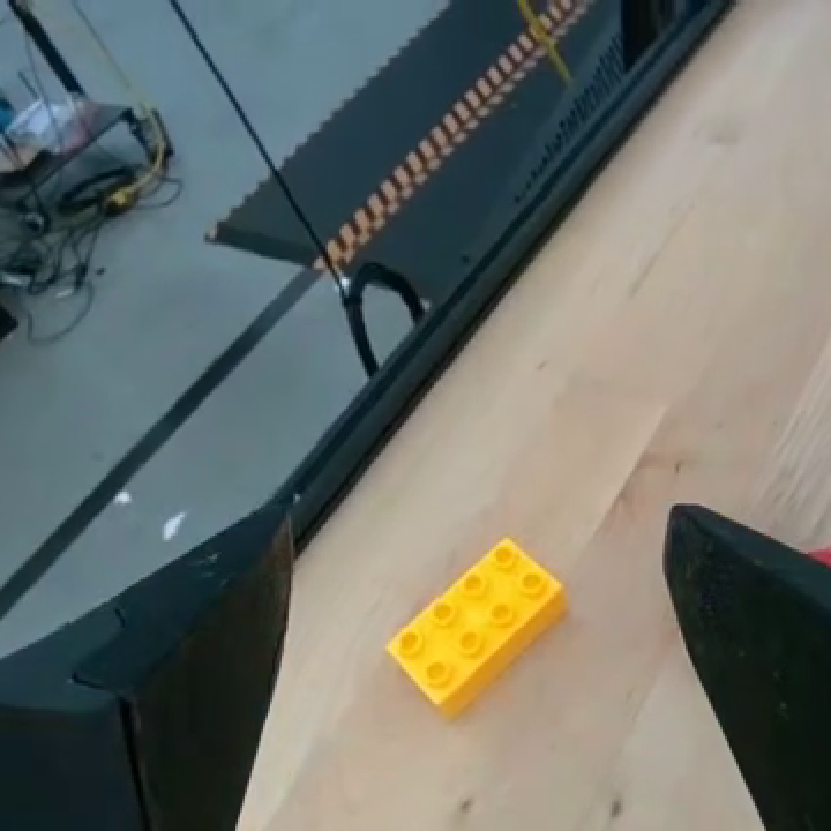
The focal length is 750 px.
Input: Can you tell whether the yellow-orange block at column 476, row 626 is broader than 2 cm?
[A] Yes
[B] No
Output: A
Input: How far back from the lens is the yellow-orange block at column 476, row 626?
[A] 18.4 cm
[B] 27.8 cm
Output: B
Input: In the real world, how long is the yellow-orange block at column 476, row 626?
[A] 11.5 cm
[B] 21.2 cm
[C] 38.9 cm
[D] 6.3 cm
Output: D
